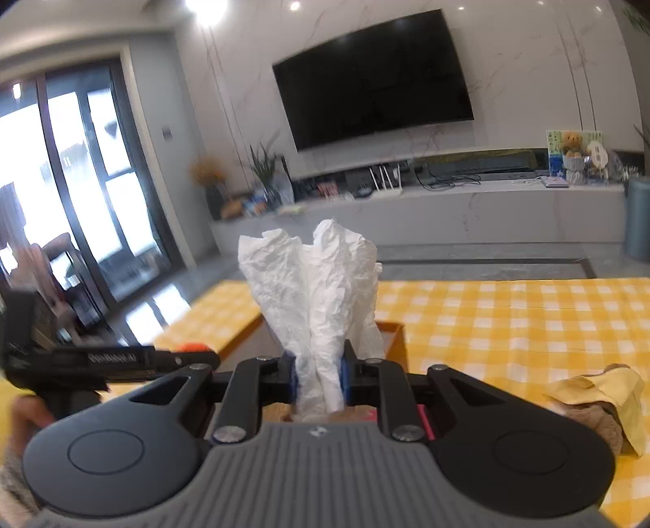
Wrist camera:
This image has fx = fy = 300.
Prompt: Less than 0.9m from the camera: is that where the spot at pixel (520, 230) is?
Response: nope

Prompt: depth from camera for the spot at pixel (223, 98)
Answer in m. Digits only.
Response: 2.19

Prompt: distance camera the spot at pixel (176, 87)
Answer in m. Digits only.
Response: 2.30

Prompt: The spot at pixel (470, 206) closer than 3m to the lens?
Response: yep

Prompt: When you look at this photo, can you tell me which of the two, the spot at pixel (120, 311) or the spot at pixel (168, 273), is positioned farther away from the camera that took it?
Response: spot at pixel (168, 273)

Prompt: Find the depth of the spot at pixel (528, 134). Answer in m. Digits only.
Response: 1.32

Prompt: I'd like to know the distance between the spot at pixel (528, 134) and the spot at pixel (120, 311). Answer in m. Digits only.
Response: 3.34

